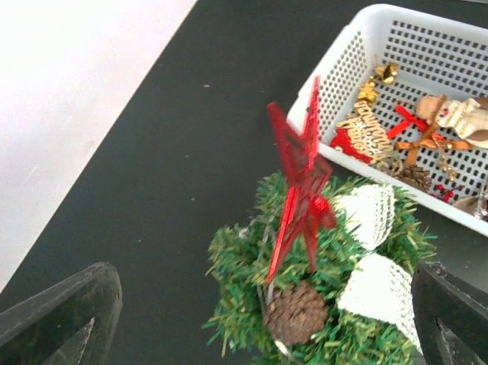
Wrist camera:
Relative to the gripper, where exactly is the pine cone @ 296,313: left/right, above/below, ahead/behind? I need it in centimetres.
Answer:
right 1.7; down 9.4; forward 6.8
